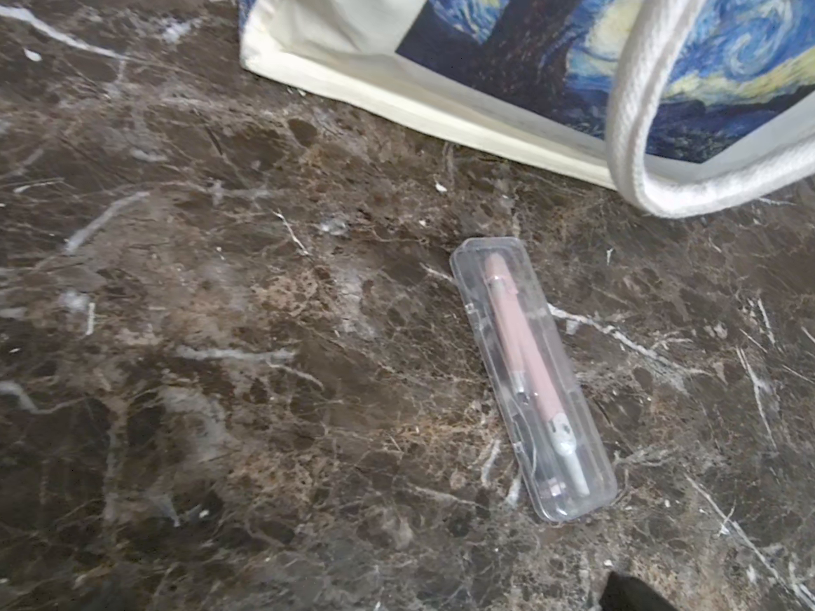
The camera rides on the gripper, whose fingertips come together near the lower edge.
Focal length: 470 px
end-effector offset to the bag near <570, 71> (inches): right by 4, up by 4 and forward by 7
